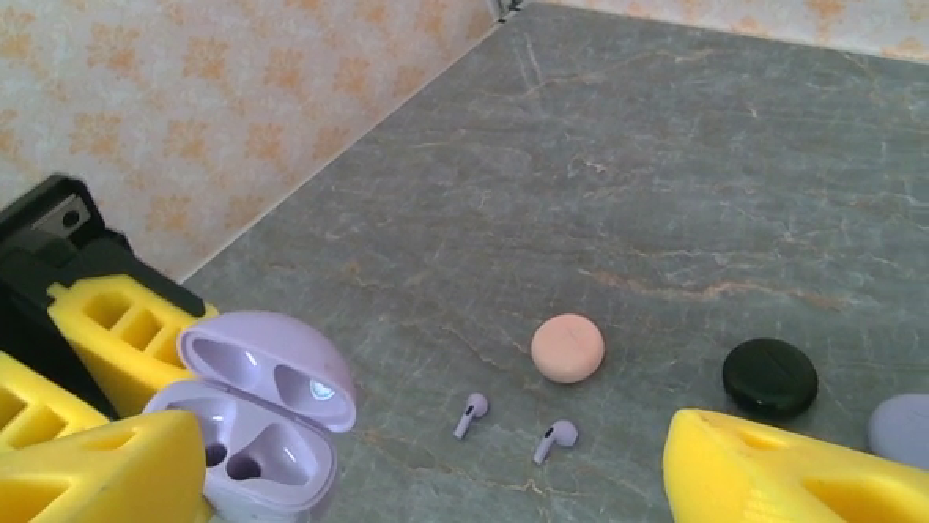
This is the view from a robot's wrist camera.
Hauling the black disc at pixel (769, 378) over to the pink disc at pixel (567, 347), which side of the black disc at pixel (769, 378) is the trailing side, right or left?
Right.

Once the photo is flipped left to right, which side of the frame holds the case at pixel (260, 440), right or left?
Right.

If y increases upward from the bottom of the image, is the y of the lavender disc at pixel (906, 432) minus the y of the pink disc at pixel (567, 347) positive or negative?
Negative.

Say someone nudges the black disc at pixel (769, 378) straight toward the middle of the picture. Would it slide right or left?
Left.

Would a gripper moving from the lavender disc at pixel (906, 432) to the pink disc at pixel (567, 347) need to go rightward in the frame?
No.

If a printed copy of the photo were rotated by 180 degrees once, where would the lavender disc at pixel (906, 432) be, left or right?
Left.

